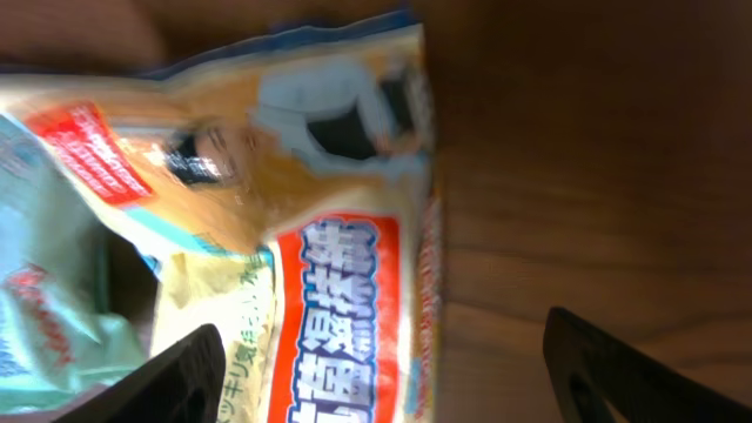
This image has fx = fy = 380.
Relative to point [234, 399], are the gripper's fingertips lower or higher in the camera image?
higher
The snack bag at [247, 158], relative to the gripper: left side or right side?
left
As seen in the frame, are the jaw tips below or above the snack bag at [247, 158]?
below
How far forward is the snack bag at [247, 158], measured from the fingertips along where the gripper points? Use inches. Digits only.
1.3
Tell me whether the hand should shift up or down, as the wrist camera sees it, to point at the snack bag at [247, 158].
up
